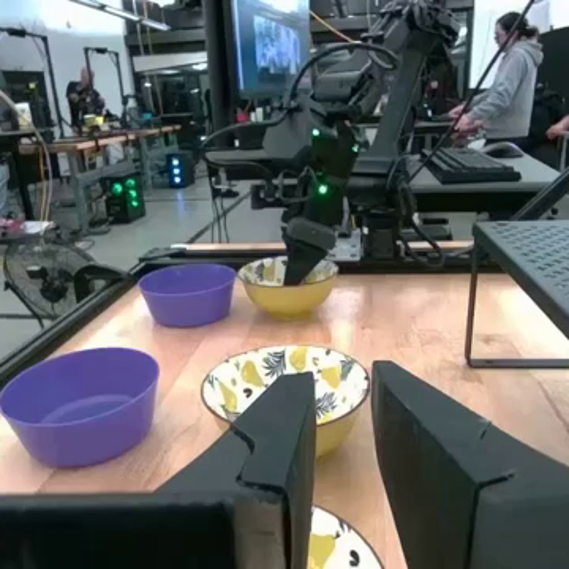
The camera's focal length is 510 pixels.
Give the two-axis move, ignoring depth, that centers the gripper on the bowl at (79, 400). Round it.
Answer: The move is 20cm left and 19cm down.
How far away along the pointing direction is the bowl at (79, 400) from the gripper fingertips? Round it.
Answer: Approximately 30cm.
